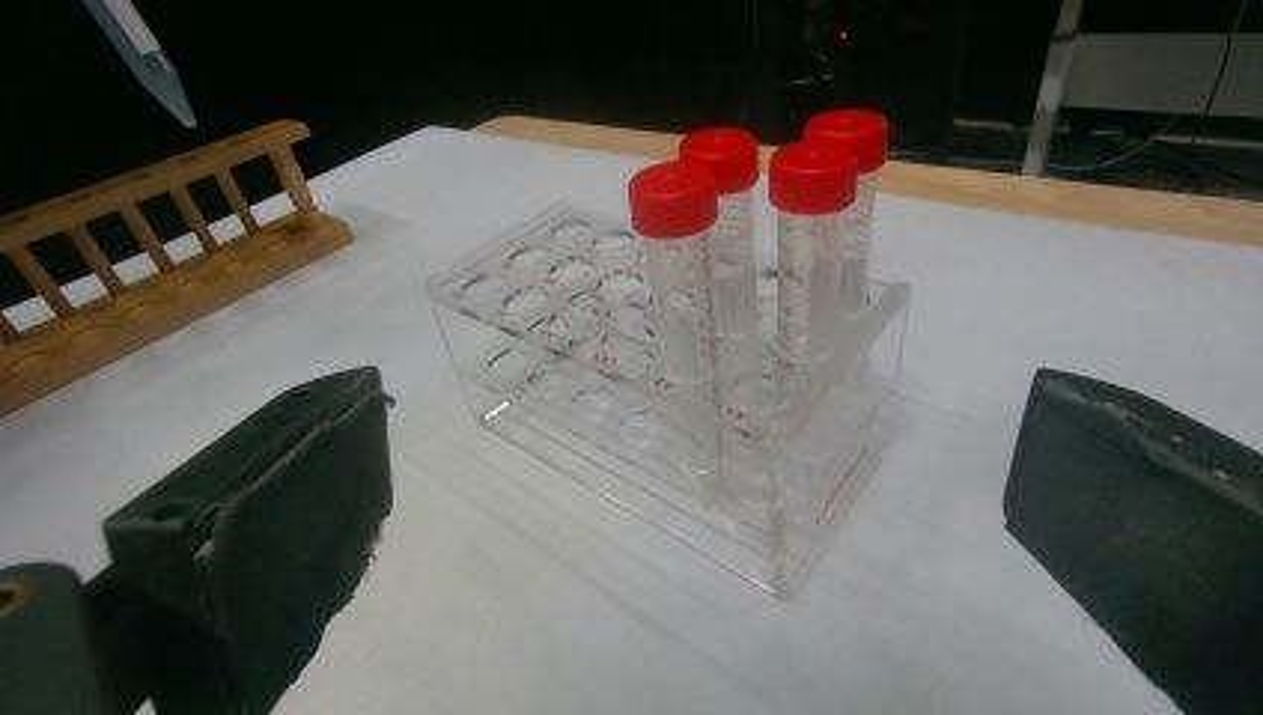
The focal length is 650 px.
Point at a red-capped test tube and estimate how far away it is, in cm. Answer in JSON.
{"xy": [814, 168], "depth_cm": 14.8}
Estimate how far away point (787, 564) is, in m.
0.191
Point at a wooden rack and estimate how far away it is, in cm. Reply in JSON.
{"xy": [93, 332], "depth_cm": 38.1}
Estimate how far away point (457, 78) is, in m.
1.423
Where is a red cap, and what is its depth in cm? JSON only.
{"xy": [722, 147], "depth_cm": 16.5}
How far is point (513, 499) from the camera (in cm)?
25.1
